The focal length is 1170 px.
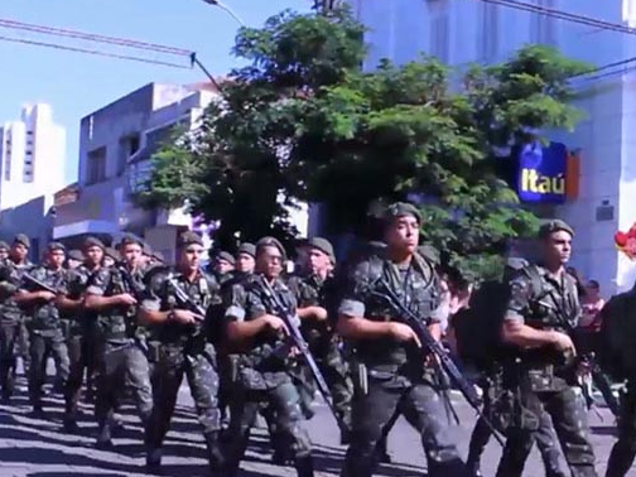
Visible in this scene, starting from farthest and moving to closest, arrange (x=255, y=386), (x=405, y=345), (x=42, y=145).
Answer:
(x=42, y=145) → (x=255, y=386) → (x=405, y=345)

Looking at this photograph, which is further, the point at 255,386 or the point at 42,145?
the point at 42,145

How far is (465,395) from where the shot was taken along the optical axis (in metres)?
6.68

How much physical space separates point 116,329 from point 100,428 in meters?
0.89

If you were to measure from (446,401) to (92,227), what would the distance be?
36.2m

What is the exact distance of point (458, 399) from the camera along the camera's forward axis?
43.7ft

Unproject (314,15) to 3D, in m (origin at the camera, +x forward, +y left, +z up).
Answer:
(20.30, 0.05, 3.83)

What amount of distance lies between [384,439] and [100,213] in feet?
121

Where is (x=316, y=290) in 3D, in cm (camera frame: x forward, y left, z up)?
(1001, 2, -45)

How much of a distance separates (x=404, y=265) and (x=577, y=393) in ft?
4.33

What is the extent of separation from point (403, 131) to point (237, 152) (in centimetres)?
328

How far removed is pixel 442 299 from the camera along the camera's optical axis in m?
6.65

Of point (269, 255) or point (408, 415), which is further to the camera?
point (269, 255)

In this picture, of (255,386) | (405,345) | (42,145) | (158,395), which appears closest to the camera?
(405,345)

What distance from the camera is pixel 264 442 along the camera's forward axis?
36.3 feet

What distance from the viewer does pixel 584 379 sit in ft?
26.8

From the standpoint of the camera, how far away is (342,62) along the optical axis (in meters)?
20.3

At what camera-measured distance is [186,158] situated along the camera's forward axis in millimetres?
21653

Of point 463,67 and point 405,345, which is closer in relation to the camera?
point 405,345

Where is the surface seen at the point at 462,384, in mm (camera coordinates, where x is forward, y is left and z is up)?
(6528, -812, -819)

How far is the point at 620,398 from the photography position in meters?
7.53

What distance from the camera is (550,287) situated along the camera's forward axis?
263 inches

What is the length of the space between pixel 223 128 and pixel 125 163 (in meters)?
21.1
